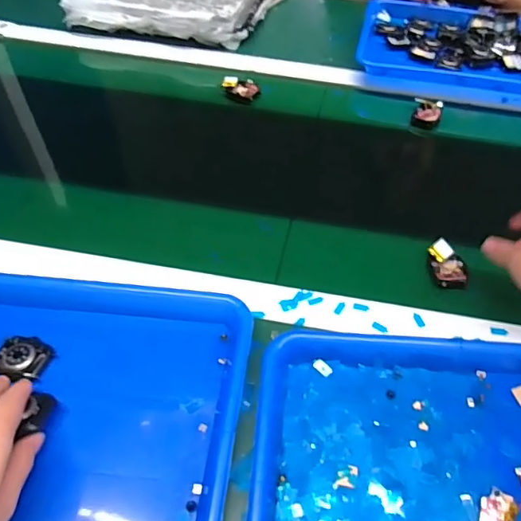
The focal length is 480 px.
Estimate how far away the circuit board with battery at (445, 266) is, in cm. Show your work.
Endpoints: (430, 245), (464, 287)
Actual size ~ 5.7 cm
Apparent size = sqrt((464 - 430)**2 + (287 - 245)**2) = 54 px
Depth = focal length * actual size / apparent size = 480 * 5.7 / 54 = 50.7 cm
